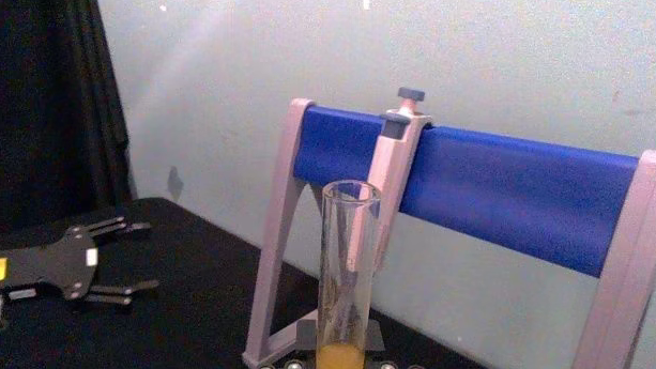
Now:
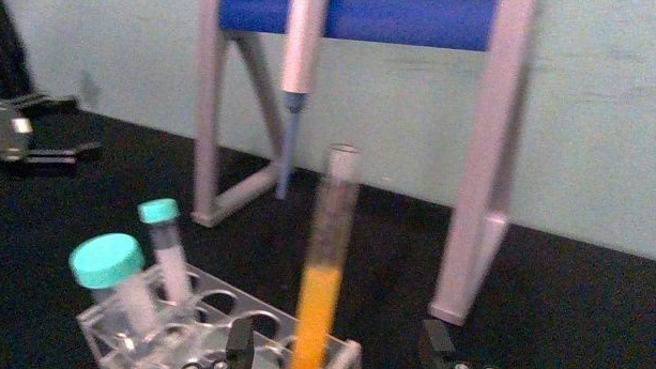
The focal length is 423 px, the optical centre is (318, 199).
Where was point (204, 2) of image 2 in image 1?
[282, 151]
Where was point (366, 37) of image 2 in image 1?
[447, 224]
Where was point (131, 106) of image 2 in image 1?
[208, 206]
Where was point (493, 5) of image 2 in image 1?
[607, 227]
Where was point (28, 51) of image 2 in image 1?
[130, 142]
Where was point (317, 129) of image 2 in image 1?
[386, 271]
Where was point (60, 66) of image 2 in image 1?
[154, 160]
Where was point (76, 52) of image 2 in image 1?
[169, 151]
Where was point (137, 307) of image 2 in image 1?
out of view
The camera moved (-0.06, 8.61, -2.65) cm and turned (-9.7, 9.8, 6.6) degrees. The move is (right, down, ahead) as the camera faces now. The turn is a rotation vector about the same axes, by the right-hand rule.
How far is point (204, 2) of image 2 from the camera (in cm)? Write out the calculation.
Same point in image 1: (282, 151)
Lens distortion: small
With the camera's turn undone = (282, 151) rotated by (9.7, -9.8, -6.6) degrees = (195, 83)
Parallax in y = 83 - 2 = 81 px
Pixels from centre = 83 - 199 = -116 px
Depth = (focal length × move down - pixels from centre × move ahead) / parallax = (423 × 8.61 - (-116) × (-2.65)) / 81 = (3642.03 - 307.4) / 81 = 3334.63 / 81 = 41.2 cm
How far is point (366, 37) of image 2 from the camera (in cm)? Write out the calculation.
Same point in image 1: (447, 224)
Lens distortion: small
With the camera's turn undone = (447, 224) rotated by (9.7, -9.8, -6.6) degrees = (370, 142)
Parallax in y = 142 - 37 = 105 px
Pixels from centre = 142 - 199 = -57 px
Depth = (focal length × move down - pixels from centre × move ahead) / parallax = (423 × 8.61 - (-57) × (-2.65)) / 105 = (3642.03 - 151.05) / 105 = 3490.98 / 105 = 33.2 cm
